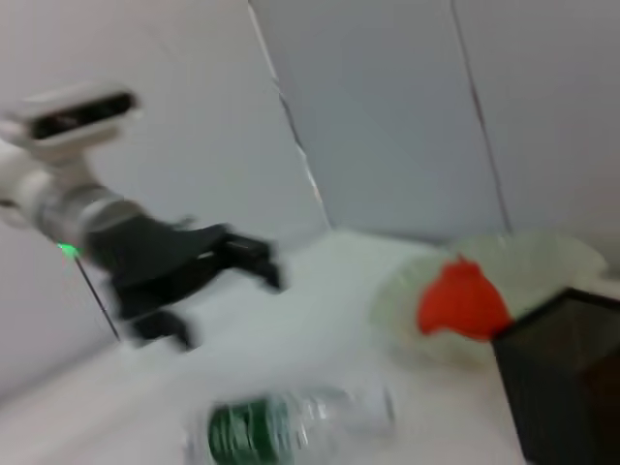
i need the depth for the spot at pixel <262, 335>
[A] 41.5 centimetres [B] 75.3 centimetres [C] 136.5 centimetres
B
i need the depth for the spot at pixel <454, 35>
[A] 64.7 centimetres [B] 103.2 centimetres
A
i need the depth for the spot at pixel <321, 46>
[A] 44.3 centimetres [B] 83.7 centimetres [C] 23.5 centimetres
B
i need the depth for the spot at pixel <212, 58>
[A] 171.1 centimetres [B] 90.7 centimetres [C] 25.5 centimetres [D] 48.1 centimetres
B
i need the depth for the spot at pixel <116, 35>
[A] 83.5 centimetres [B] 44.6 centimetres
A
